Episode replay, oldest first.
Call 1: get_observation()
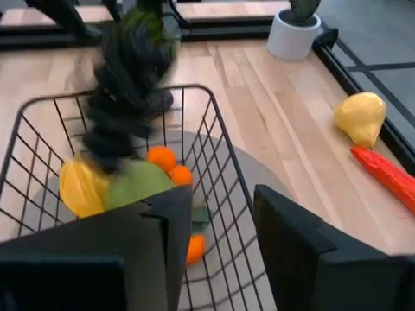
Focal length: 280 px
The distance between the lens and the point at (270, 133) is 50 centimeters.
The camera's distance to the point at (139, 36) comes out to 21 centimeters.
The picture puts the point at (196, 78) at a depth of 57 centimeters.
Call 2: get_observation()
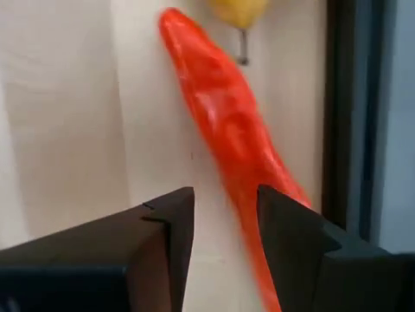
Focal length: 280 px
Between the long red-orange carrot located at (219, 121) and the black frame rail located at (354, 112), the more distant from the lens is the black frame rail.
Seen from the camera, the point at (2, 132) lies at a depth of 11 centimeters.
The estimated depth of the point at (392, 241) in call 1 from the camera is 39 centimeters.
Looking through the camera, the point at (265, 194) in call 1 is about 10 centimeters away.
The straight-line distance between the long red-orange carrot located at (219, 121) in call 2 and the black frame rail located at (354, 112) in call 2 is 6 centimeters.
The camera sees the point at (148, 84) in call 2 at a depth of 11 centimeters.
